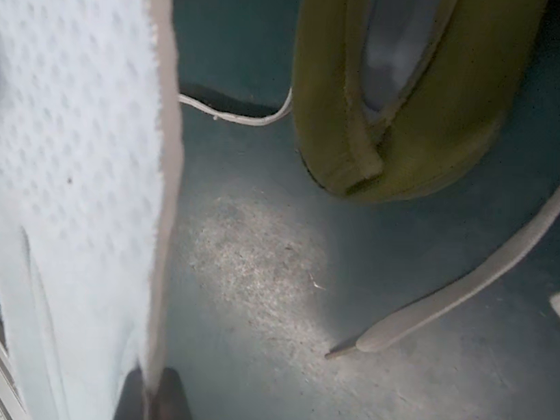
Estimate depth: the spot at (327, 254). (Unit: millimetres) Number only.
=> 237
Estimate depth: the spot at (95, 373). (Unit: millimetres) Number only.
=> 111
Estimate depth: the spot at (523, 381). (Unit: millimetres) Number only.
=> 215
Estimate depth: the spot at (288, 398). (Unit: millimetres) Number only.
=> 253
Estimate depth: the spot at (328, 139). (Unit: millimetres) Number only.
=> 171
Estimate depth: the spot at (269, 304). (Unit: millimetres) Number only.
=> 252
